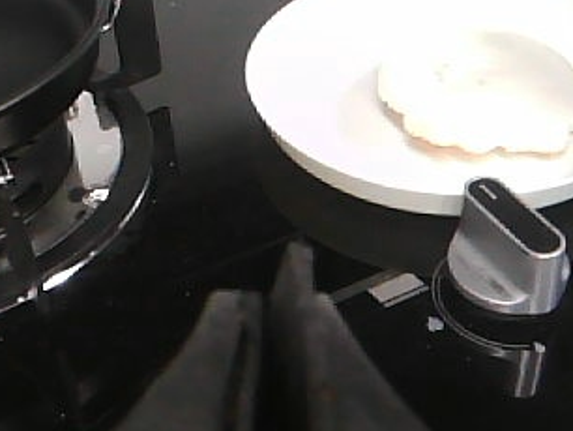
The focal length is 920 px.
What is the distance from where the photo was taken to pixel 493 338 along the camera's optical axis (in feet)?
1.050

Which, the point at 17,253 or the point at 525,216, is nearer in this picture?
the point at 525,216

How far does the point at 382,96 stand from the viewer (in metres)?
0.380

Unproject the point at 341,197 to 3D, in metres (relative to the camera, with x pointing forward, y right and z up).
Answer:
(0.378, 0.023, 0.007)

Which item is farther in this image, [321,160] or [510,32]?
[510,32]

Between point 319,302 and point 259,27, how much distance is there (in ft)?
1.285

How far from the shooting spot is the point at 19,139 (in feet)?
1.000

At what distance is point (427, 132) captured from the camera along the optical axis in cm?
36.0

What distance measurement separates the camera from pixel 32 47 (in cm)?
36.0

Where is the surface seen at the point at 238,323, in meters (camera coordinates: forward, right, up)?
(0.109, -0.006, -0.013)

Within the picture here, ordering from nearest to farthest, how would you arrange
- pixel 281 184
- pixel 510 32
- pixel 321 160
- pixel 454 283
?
1. pixel 454 283
2. pixel 321 160
3. pixel 281 184
4. pixel 510 32

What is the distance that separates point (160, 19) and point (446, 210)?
226 millimetres

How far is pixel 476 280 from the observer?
319 millimetres

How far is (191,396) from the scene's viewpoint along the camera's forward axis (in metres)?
0.091

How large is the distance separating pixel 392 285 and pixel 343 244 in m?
0.029

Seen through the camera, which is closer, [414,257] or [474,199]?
[474,199]

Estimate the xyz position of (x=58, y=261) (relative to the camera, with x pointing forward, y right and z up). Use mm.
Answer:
(344, -85, -17)

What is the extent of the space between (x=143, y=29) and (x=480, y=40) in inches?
6.06

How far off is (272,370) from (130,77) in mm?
330

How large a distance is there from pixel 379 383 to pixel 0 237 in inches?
11.18

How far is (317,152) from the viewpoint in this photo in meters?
0.372

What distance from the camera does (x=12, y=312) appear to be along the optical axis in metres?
0.334

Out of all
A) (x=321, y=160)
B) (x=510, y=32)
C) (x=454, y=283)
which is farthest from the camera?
(x=510, y=32)
